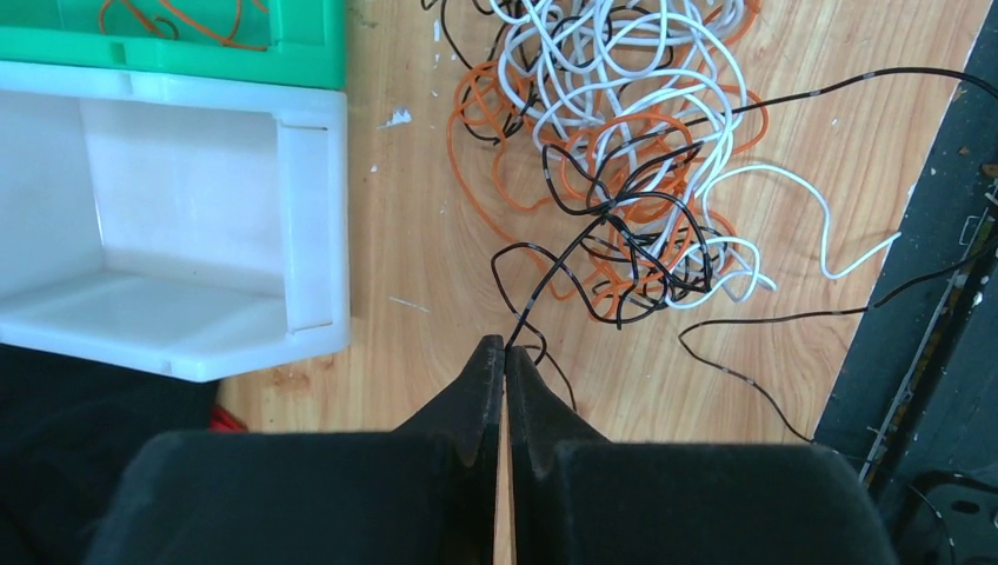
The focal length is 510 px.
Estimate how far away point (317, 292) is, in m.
0.23
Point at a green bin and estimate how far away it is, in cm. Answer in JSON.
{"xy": [53, 44], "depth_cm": 17.8}
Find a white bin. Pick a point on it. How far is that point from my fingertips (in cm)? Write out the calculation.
Where the fingertips would meet: at (505, 351), depth ≈ 14.9 cm
White bin: at (174, 277), depth ≈ 29.1 cm
Ahead = object depth - fingertip depth = 29.1 - 14.9 = 14.2 cm
Right of the fingertips ≈ -19.2 cm
Down from the fingertips ≈ -2.5 cm
Distance = sqrt(ahead^2 + right^2 + down^2) = sqrt(14.2^2 + (-19.2)^2 + (-2.5)^2) = 24.0 cm
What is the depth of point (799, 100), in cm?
20.6
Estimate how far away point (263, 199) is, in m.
0.27
